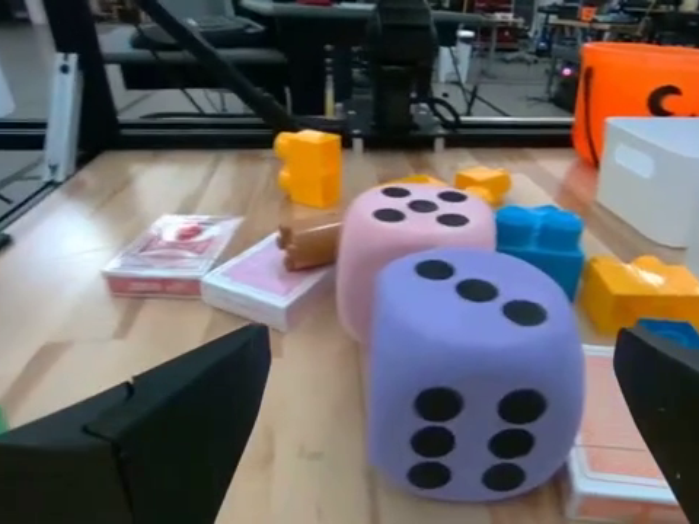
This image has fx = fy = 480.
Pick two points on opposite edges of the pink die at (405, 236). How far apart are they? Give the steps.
Physical size ≈ 9.1 cm
Opposite edges: (336, 287), (465, 194)
Size in the image = sqrt((465 - 336)^2 + (287 - 194)^2) = 159 px
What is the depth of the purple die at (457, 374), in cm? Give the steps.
Physical size ≈ 7.6 cm
Opposite edges: (370, 374), (583, 374)
Size in the image = 583 - 370 = 213 px
Distance from the camera = focal length * physical size / size in the image = 480 * 7.6 / 213 = 17.1 cm
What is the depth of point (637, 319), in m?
0.287
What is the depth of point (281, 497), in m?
0.192
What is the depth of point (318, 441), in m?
0.217
